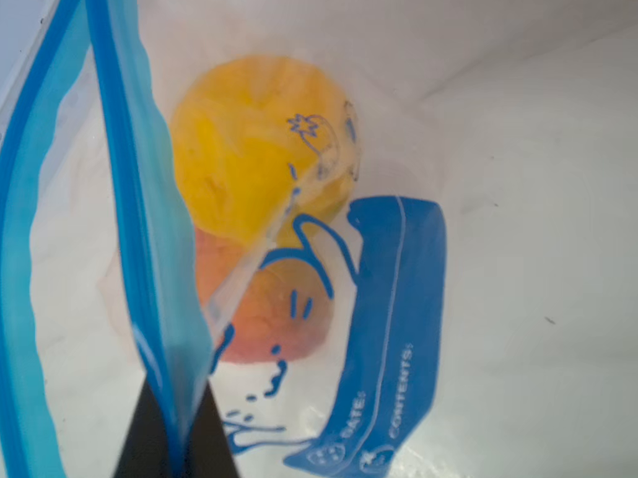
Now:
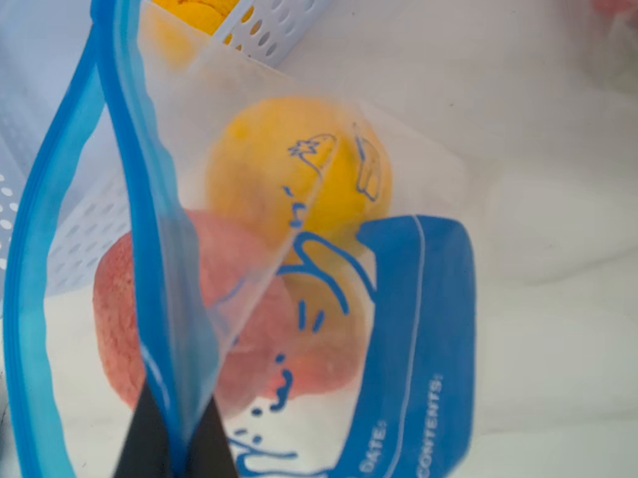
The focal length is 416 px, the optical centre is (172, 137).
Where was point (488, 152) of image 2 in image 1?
[338, 20]
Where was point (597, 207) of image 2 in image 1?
[422, 48]
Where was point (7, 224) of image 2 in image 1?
out of view
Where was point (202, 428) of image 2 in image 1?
on the gripper
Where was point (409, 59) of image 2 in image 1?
out of view
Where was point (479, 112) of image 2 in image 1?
out of view
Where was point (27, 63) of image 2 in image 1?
out of view
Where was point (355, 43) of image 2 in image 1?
out of view
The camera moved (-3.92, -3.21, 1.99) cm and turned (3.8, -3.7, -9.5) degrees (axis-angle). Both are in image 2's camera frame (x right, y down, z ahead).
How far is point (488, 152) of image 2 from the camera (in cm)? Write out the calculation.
Same point in image 1: (338, 20)
Lens distortion: small, but non-square pixels can throw off triangulation
Depth by eye ≈ 19.1 cm
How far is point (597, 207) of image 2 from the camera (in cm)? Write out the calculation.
Same point in image 1: (422, 48)
Lens distortion: small
With the camera's turn undone = (422, 48) rotated by (-3.8, 3.7, 9.5) degrees = (467, 119)
Shift in x = 467 - 597 = -130 px
Pixels from centre = 467 - 172 = 295 px
Depth = (focal length · move right - pixels from centre · move ahead) / shift = (416 · (-3.92) - 295 · 1.99) / (-130) = (-1630.72 - 587.05) / (-130) = -2217.77 / (-130) = 17.1 cm
